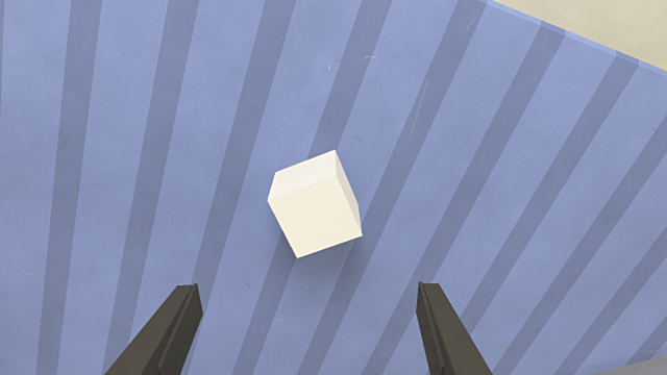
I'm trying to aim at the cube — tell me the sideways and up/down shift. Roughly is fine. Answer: 0 cm to the right and 2 cm up in the end effector's frame.
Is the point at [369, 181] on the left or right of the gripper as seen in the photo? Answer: Right!
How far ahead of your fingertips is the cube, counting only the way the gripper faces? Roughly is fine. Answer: About 3 cm, forward only.
